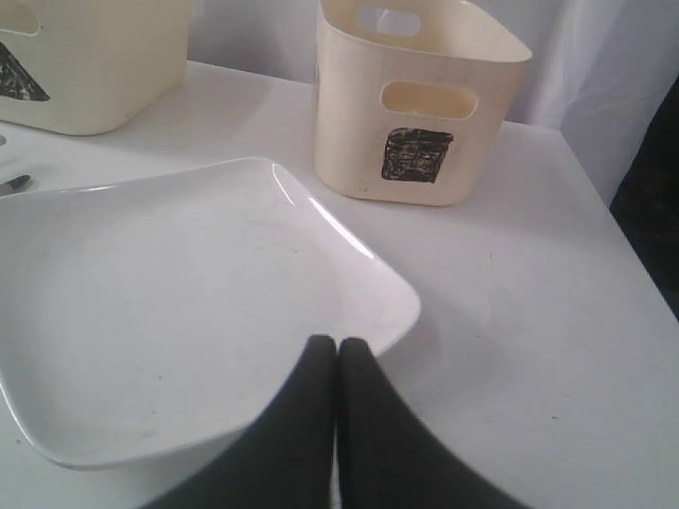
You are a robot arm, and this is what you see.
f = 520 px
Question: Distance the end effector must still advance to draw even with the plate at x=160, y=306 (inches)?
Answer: 8.3

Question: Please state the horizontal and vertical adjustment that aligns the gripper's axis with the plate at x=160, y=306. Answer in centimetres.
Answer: left 11.6 / down 9.9

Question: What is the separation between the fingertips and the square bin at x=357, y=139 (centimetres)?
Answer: 34.4

